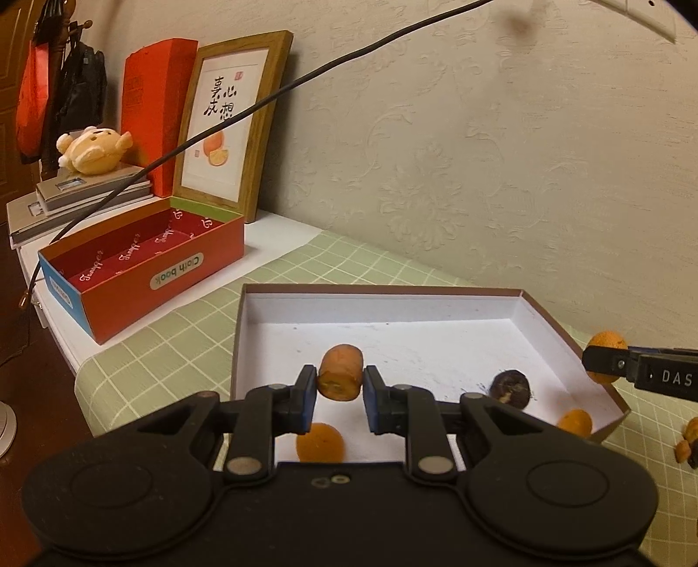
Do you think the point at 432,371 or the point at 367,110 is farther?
the point at 367,110

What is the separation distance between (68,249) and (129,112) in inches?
19.39

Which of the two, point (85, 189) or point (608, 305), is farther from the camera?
point (85, 189)

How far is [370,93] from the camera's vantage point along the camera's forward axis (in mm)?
430

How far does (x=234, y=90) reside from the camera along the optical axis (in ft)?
1.57

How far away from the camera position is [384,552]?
0.04m

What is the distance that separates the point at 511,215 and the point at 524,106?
16.1 centimetres

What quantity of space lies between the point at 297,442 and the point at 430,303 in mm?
217

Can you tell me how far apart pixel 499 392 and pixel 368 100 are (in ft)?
1.45

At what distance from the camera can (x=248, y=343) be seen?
0.29m

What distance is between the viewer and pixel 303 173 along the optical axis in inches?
21.57

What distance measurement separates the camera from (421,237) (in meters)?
0.49

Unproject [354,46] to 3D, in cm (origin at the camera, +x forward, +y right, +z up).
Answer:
(40.3, 1.9, 39.9)

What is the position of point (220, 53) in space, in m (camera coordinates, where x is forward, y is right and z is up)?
(0.473, -0.240, 0.481)

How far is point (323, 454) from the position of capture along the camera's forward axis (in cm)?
18.5

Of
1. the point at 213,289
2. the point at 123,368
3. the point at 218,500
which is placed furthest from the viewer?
the point at 213,289

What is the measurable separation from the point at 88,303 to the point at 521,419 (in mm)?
322

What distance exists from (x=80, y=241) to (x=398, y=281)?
450mm

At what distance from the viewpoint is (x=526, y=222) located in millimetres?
400

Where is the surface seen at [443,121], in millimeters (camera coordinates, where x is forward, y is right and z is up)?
(399, 145, 252)

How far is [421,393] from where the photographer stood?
99 mm

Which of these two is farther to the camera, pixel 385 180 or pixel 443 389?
pixel 385 180

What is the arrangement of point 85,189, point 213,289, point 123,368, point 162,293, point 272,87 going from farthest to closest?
point 85,189, point 272,87, point 213,289, point 162,293, point 123,368
